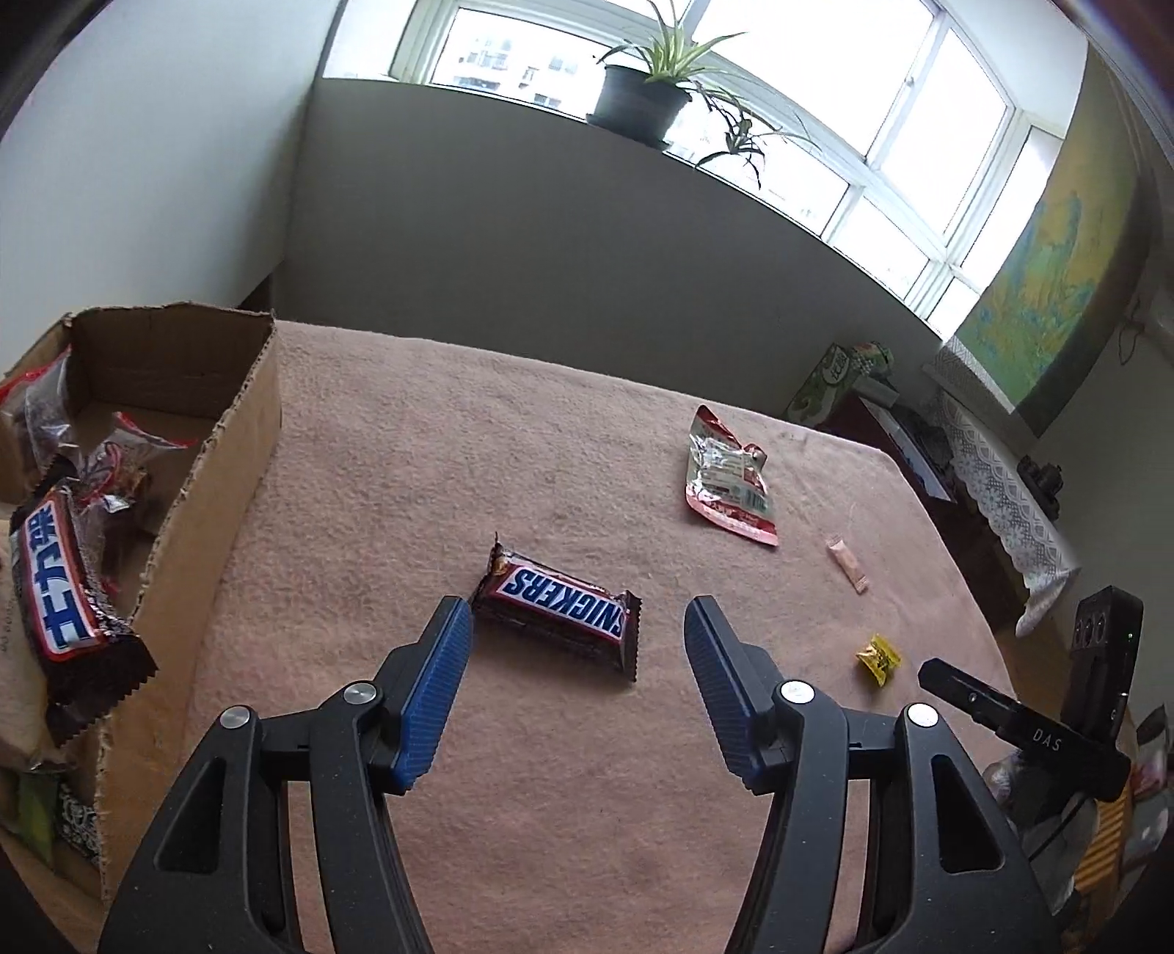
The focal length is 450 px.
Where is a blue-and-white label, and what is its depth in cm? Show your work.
Pixel: (527, 584)
Endpoints: (507, 577), (623, 623)
Size in the image = sqrt((623 - 507)^2 + (623 - 577)^2) = 125 px
True size: about 5.2 cm
Distance from the camera = focal length * true size / size in the image = 450 * 5.2 / 125 = 18.7 cm
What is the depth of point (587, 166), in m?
0.568
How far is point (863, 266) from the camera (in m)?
1.544
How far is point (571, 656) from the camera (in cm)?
18.0
